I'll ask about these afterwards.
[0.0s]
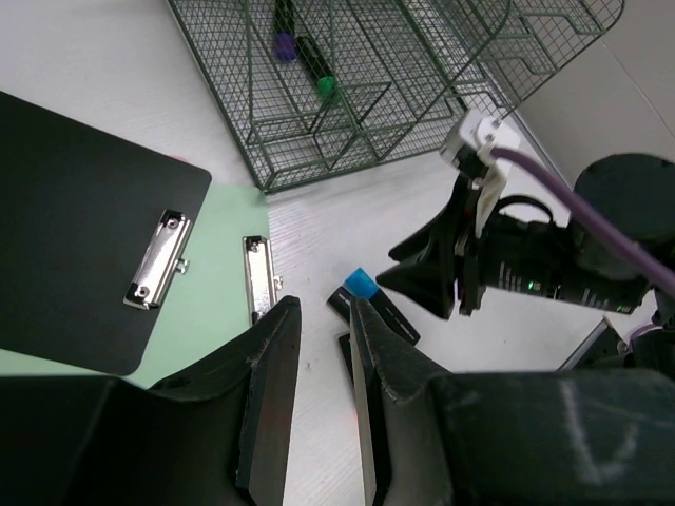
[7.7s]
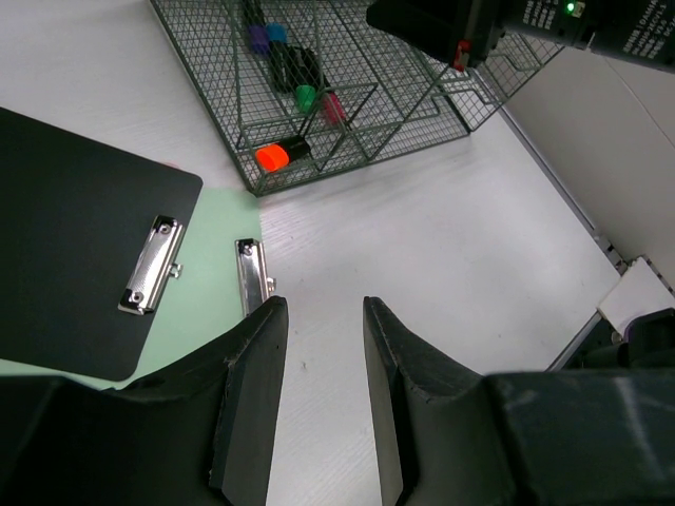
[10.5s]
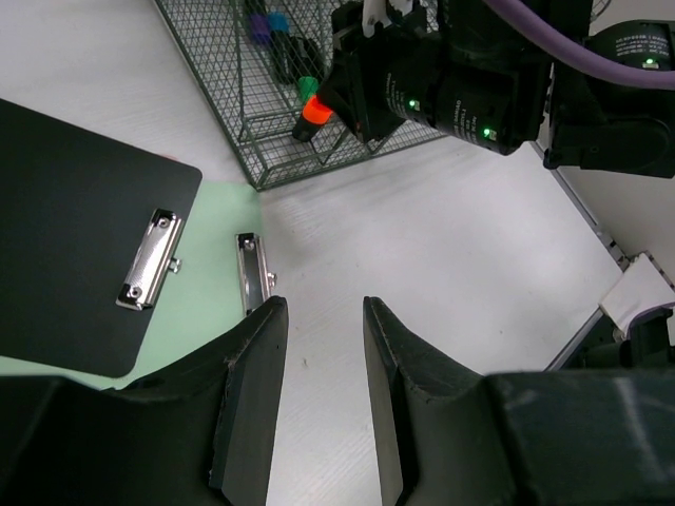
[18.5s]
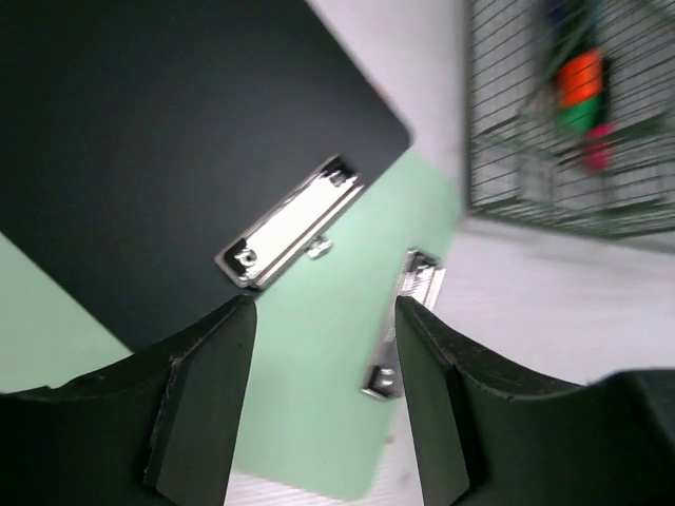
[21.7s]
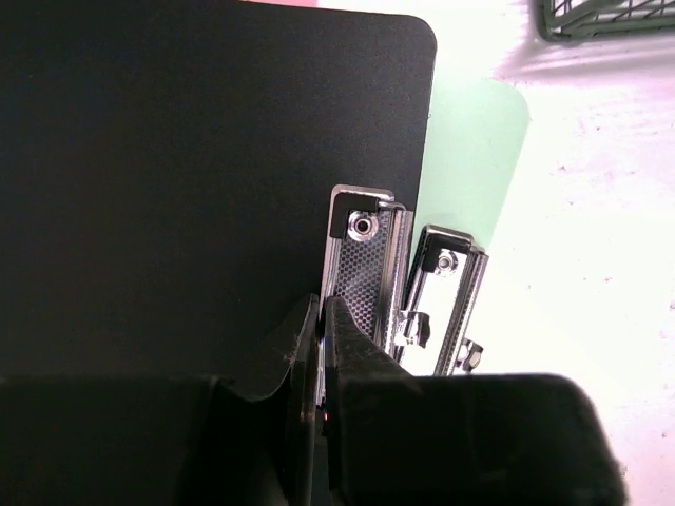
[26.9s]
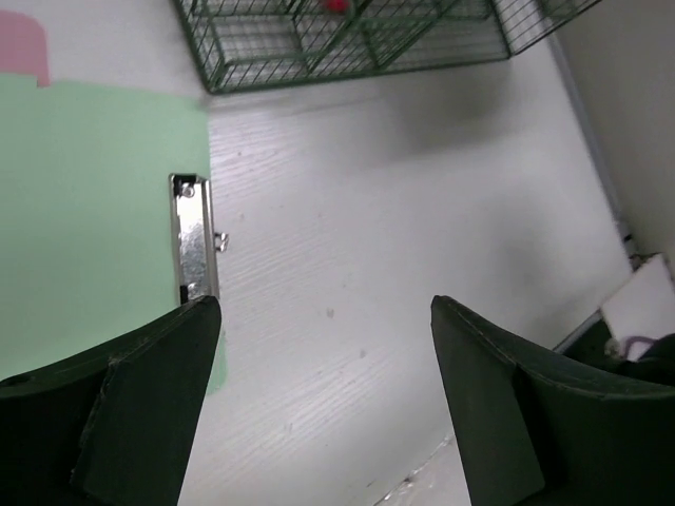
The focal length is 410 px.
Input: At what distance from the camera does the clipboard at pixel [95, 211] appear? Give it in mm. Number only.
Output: 272
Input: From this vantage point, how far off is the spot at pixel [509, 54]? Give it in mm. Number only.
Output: 521
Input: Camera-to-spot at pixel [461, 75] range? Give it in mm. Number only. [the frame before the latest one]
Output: 160
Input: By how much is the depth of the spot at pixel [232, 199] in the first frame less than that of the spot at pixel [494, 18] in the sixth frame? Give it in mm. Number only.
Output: 76
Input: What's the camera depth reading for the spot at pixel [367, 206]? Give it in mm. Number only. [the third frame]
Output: 512
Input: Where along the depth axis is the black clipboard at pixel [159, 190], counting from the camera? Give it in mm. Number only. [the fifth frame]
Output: 149
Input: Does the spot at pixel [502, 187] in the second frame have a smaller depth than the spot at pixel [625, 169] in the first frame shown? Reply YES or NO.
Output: NO
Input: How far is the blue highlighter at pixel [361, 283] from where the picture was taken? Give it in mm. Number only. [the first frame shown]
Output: 448
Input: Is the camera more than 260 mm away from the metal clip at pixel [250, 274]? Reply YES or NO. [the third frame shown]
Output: YES
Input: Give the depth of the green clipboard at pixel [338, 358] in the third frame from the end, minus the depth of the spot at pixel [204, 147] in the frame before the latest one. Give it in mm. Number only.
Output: 98
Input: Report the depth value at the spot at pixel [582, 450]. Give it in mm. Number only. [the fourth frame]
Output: 42
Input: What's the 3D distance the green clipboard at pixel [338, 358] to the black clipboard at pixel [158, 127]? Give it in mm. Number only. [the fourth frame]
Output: 162
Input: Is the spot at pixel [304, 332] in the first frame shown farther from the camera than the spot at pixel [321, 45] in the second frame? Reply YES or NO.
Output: NO
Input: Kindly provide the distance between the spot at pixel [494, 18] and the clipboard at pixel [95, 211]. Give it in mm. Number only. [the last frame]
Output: 510
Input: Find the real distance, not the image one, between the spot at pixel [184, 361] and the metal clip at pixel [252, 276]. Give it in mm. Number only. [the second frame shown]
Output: 337
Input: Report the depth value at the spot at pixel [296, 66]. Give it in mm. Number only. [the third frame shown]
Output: 532
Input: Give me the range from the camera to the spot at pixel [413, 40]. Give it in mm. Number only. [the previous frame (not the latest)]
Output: 145
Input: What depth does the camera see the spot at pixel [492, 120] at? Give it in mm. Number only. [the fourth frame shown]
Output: 333
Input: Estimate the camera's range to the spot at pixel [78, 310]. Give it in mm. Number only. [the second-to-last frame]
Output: 154
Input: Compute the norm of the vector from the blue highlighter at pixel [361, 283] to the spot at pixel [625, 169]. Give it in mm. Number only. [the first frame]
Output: 269
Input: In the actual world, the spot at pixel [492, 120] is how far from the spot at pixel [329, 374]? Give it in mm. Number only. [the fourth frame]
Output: 240
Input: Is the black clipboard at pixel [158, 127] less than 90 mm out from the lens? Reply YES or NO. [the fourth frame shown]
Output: NO
